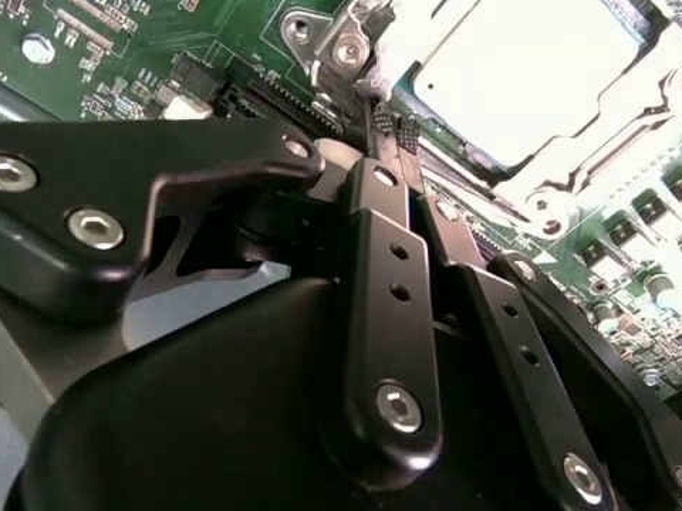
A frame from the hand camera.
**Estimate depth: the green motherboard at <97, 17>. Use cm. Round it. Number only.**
14

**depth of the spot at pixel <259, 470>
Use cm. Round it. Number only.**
6

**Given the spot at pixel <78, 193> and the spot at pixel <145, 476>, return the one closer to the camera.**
spot at pixel <145, 476>

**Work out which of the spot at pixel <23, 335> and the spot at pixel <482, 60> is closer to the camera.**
spot at pixel <23, 335>

